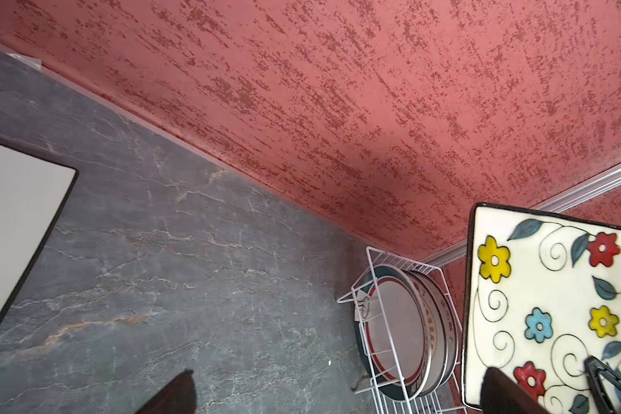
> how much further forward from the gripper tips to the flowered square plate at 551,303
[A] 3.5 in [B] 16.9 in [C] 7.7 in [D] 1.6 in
C
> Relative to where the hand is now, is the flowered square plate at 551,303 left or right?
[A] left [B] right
B
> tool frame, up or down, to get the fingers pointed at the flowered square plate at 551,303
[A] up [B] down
B
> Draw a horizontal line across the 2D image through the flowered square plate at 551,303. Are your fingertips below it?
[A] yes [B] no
A
